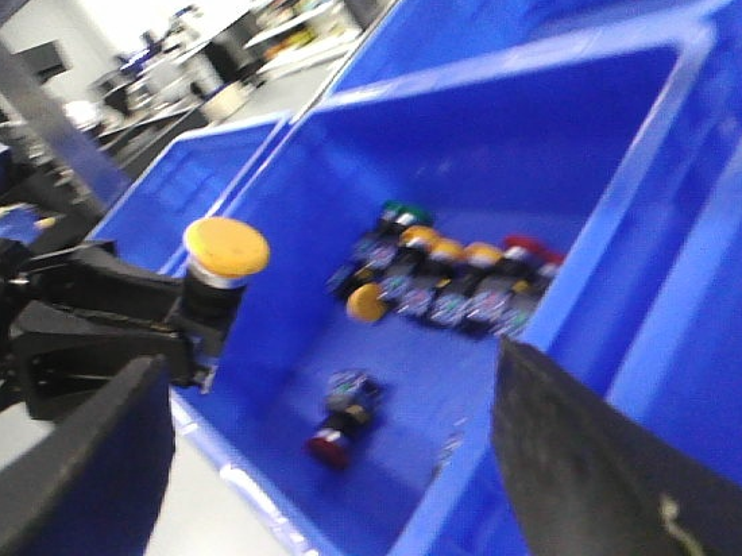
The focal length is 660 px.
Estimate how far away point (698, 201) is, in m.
0.319
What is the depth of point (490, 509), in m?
0.258
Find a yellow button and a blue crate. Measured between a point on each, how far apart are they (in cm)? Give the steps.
Yellow button: at (228, 246), depth ≈ 28.7 cm
Blue crate: at (207, 165), depth ≈ 106.1 cm
Offset across the image ≈ 16.8 cm
Depth offset = 106.1 - 28.7 = 77.4 cm
Straight-line distance = sqrt(offset across the image^2 + depth offset^2) = sqrt(16.8^2 + 77.4^2) = 79.2 cm
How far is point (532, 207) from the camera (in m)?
0.575
